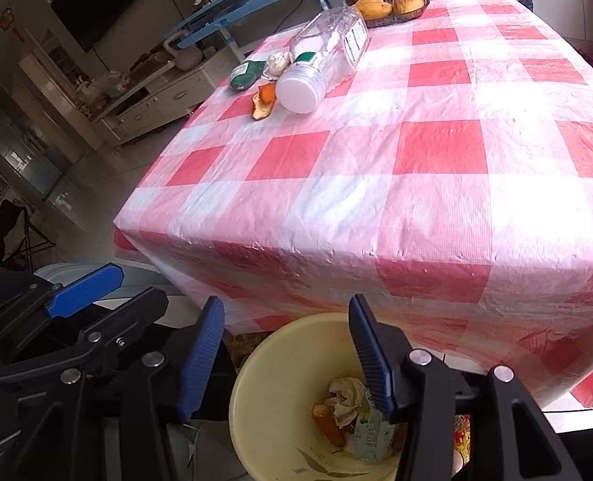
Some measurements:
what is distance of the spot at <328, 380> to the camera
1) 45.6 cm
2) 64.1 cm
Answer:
1)
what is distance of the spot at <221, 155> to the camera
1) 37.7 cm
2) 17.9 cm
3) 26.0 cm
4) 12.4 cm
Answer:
3)
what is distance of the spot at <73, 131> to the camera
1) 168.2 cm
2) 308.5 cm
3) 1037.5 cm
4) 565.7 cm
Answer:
2)
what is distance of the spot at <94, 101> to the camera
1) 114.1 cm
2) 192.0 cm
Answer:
2)
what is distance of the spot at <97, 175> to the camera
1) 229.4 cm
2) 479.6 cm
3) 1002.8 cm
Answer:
1)
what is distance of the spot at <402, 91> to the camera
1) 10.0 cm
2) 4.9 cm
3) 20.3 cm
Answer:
3)
